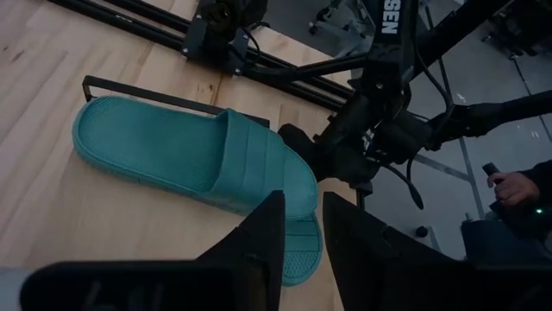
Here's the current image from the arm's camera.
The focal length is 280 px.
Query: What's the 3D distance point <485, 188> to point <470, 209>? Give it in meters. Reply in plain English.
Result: Somewhere around 0.37 meters.
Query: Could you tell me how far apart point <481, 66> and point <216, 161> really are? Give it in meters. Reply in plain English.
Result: Roughly 4.08 meters.
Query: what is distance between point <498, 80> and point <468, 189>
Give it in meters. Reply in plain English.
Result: The distance is about 1.92 meters.
